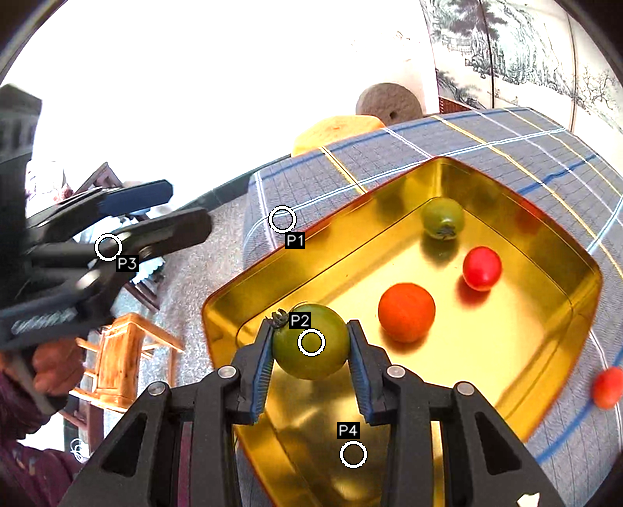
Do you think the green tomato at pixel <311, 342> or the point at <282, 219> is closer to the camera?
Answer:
the green tomato at pixel <311, 342>
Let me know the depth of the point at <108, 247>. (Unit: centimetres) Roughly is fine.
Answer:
~7 centimeters
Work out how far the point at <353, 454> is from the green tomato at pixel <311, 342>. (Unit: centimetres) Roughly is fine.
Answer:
~9 centimeters
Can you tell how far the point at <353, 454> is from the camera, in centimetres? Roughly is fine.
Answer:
~11 centimeters
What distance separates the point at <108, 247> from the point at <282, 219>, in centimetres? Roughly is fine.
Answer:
~20 centimeters
